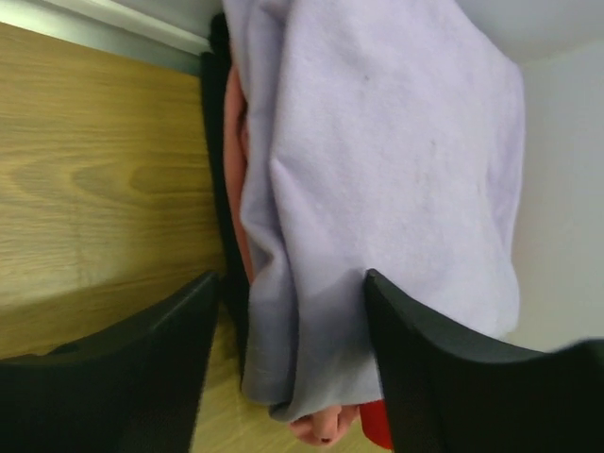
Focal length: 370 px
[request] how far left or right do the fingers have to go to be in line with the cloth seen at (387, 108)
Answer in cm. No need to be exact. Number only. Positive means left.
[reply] -4
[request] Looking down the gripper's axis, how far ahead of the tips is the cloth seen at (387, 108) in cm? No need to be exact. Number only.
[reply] 6
